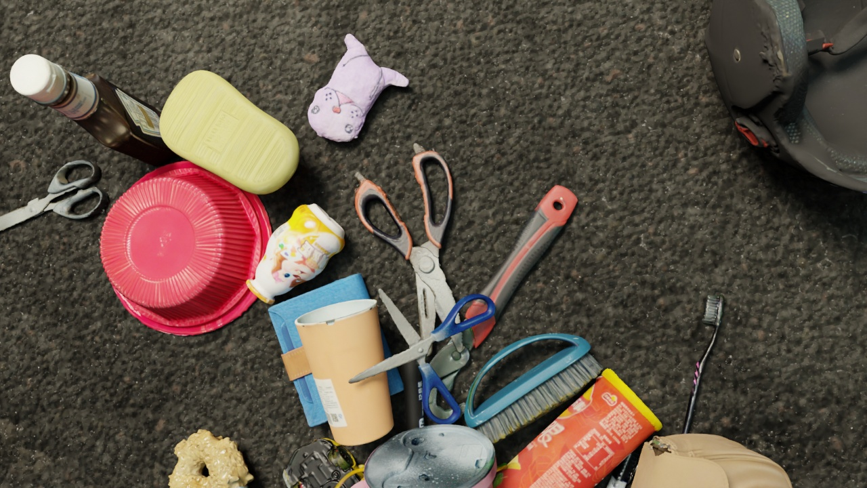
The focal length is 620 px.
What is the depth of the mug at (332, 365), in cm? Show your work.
Opposite edges: (334, 304), (369, 443)
Real size parallel to the image plane ≈ 13.5 cm
Size in the image = √((369 - 334)² + (443 - 304)²) = 143 px
Depth = focal length × real size / size in the image = 620 × 13.5 / 143 = 58.5 cm
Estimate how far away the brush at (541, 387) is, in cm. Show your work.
Opposite edges: (464, 420), (589, 344)
Real size parallel to the image plane ≈ 14.4 cm
Size in the image = √((589 - 464)² + (420 - 344)²) = 146 px
Depth = focal length × real size / size in the image = 620 × 14.4 / 146 = 61.2 cm
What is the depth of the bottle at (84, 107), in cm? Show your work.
Opposite edges: (13, 64), (176, 156)
Real size parallel to the image plane ≈ 18.2 cm
Size in the image = √((176 - 13)² + (156 - 64)²) = 187 px
Depth = focal length × real size / size in the image = 620 × 18.2 / 187 = 60.3 cm
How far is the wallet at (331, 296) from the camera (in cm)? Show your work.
Opposite edges: (280, 302), (325, 422)
Real size parallel to the image plane ≈ 13.3 cm
Size in the image = √((325 - 280)² + (422 - 302)²) = 128 px
Depth = focal length × real size / size in the image = 620 × 13.3 / 128 = 64.4 cm
